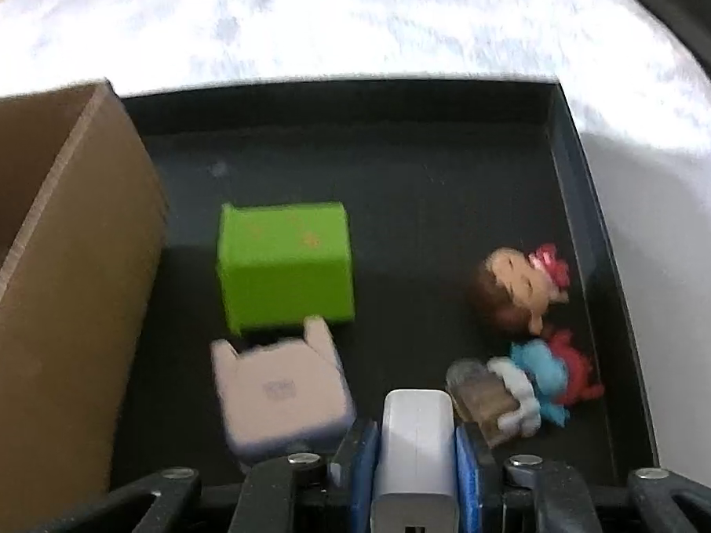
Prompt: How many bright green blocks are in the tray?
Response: There is one bright green block.

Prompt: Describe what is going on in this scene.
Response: A gripper with blue pads is holding a white object above a black tray. In the tray are a bright green block, a pale item with two ear-like points, and some small colourful toy figures. A cardboard box stands on the left, and the tray rests on a pale surface.

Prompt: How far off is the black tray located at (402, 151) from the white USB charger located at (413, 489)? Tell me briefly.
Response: Roughly 20.7 centimeters in a straight line.

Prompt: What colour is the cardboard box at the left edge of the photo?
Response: Brown

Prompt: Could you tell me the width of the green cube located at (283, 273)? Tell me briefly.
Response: 4.6 centimeters

